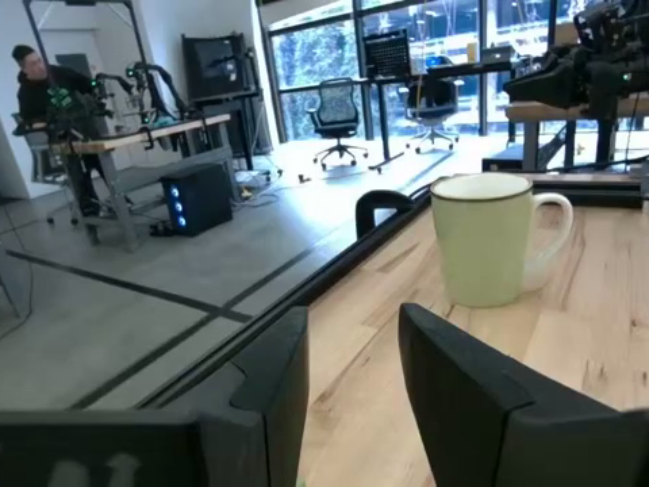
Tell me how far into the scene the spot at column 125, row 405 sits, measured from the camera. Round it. Approx. 1.6 m.
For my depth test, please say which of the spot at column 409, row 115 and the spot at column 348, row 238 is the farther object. The spot at column 409, row 115.
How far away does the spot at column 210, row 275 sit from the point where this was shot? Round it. Approx. 2.7 m.
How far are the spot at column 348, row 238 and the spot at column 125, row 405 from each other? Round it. Approx. 1.7 m.
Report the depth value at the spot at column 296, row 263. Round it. Approx. 2.7 m.
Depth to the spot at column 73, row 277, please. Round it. Approx. 2.9 m.
